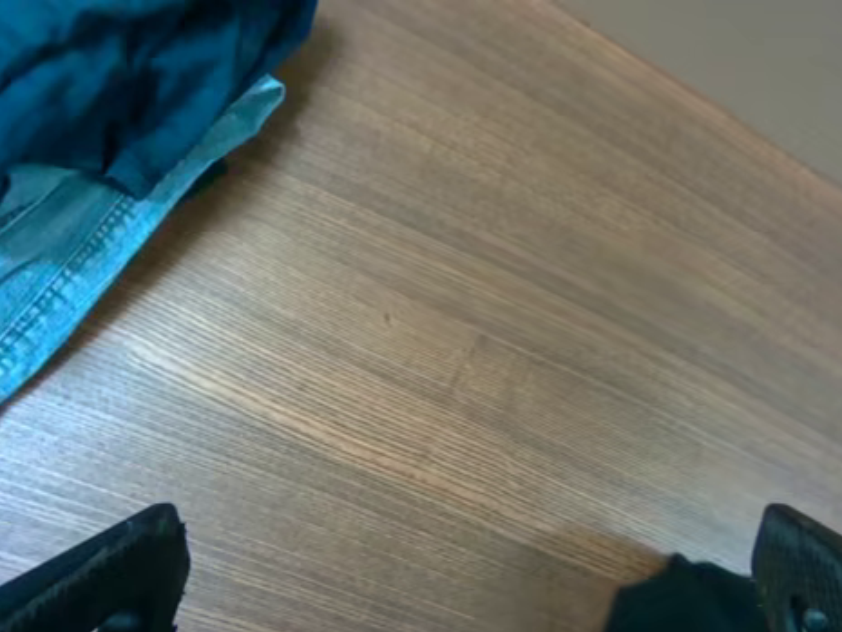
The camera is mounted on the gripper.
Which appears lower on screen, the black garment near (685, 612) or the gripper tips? the black garment near (685, 612)
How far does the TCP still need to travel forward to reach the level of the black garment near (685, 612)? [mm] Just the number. 164
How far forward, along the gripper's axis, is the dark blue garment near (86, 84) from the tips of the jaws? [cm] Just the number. 17.7
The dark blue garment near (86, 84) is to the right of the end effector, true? no
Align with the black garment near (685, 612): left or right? right
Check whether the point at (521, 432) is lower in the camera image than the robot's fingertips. no
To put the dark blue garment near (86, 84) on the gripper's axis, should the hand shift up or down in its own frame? up
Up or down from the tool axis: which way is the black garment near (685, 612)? down
